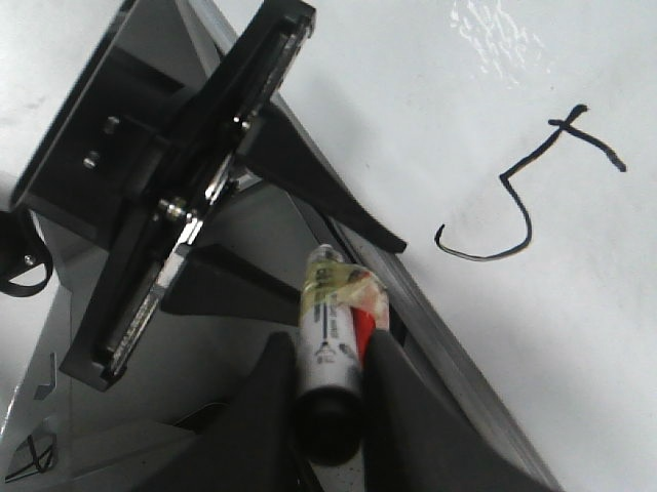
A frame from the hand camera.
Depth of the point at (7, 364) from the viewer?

I'd estimate 421 mm.

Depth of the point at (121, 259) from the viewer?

I'd estimate 173 mm.

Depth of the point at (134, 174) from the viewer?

I'd estimate 163 mm.

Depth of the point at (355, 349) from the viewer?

I'd estimate 113 mm.

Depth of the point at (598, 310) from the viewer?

I'd estimate 219 mm.

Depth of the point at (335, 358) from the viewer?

I'd estimate 106 mm.

